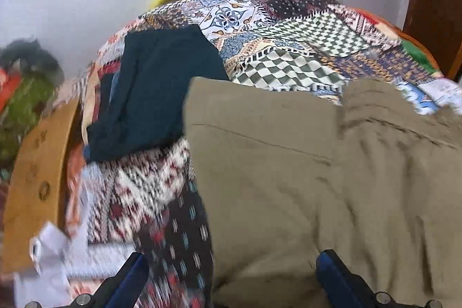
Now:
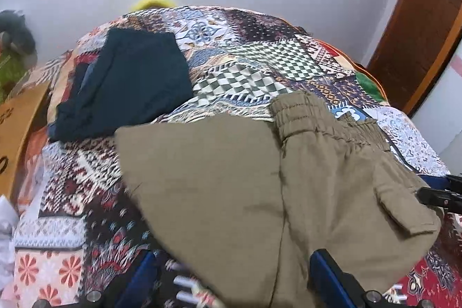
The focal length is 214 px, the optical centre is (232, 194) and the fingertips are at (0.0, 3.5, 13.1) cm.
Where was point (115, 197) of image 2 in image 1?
[163, 230]
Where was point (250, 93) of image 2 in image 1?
[297, 83]
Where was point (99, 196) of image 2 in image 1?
[147, 224]
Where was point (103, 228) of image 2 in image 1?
[155, 264]
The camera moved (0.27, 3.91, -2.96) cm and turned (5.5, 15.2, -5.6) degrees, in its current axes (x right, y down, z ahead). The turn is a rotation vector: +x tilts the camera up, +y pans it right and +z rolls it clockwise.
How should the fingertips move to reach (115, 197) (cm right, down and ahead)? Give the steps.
Same point in image 1: (163, 230)
Lens distortion: large, but it has little effect on this depth
Corrected for the turn = (163, 230) rotated by (-5.5, -15.2, 5.6) degrees = (85, 247)
Shift in y = 247 - 197 = 50 px
Pixels from centre = 247 - 194 = 53 px
Depth = (focal length * move down - pixels from centre * move ahead) / shift = (214 * 3.91 - 53 * (-2.96)) / 50 = (836.74 - (-156.88)) / 50 = 993.62 / 50 = 19.9 cm
Right of the camera ~ -12.1 cm
Down from the camera ~ 0.2 cm
Offset = (right, down, depth) - fingertips = (-12.1, 0.2, 19.9) - (0.0, 3.5, 13.1) = (-12.1, -3.3, 6.8) cm
Is that point where the fingertips would close? no
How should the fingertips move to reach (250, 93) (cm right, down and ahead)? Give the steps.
Same point in image 1: (297, 83)
Lens distortion: too large to triangulate
Depth by eye ~ 28.8 cm
Right of the camera ~ 2.6 cm
Down from the camera ~ -14.8 cm
Offset = (right, down, depth) - fingertips = (2.6, -14.8, 28.8) - (0.0, 3.5, 13.1) = (2.6, -18.3, 15.7) cm
Is that point where the fingertips would close? no
